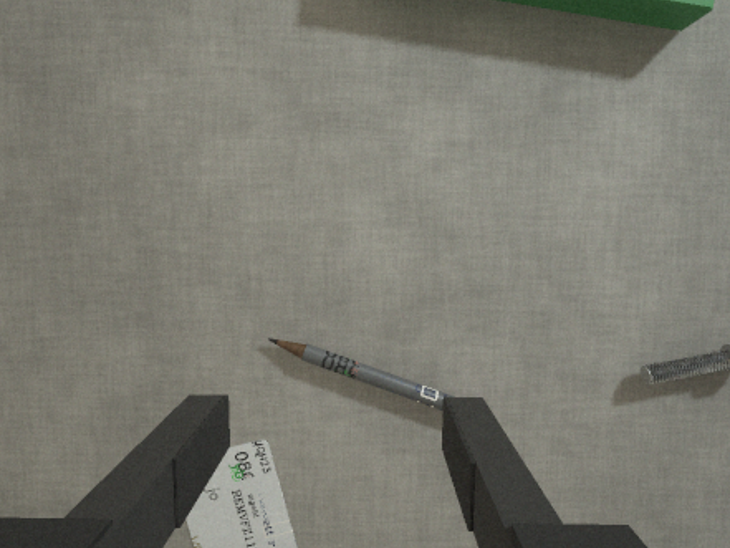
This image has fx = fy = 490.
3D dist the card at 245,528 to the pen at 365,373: 10.9 centimetres.
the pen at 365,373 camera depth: 25.0 centimetres.
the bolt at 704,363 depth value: 24.7 centimetres.
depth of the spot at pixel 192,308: 25.7 centimetres.
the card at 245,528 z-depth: 26.4 centimetres.
